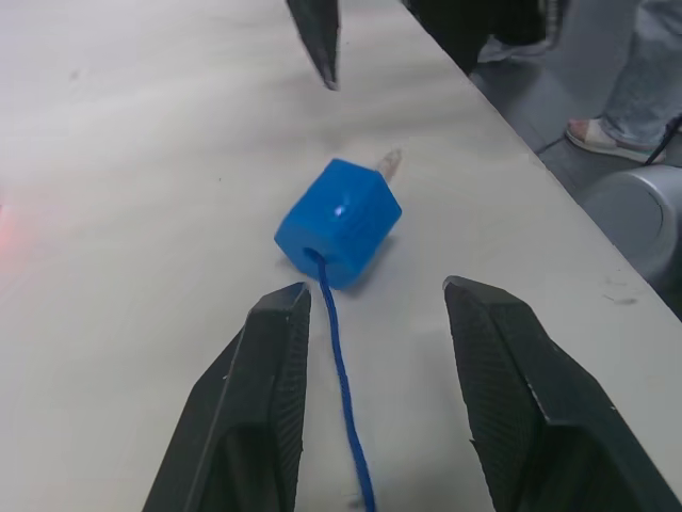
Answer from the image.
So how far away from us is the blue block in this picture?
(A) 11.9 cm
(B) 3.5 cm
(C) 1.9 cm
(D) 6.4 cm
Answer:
(A)
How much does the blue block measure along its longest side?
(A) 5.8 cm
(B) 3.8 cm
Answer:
(B)
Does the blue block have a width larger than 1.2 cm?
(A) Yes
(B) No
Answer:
(A)
